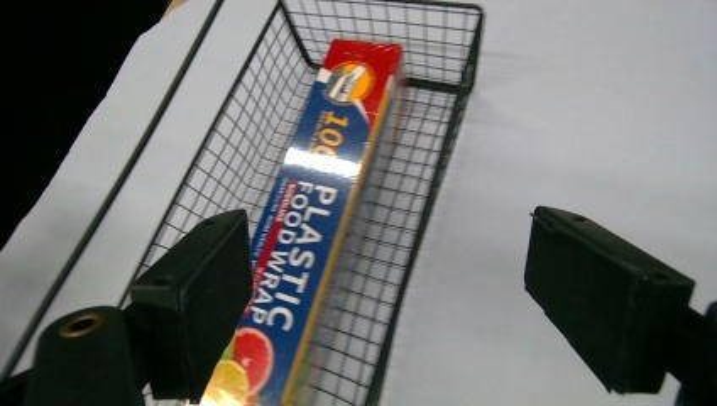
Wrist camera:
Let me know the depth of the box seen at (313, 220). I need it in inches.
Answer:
Approx. 8.4 in
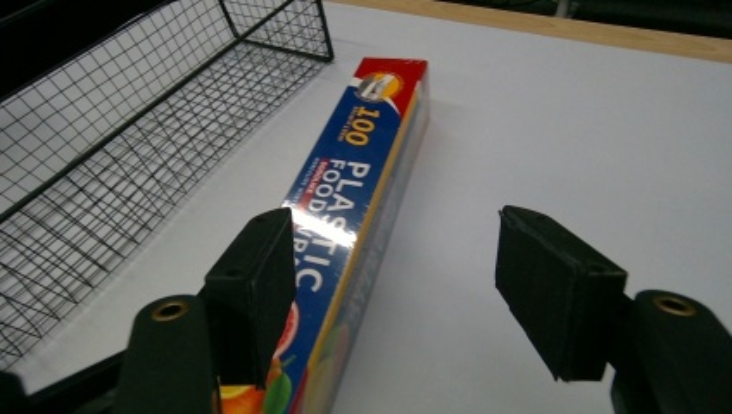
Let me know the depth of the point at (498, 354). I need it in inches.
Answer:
Approx. 7.9 in
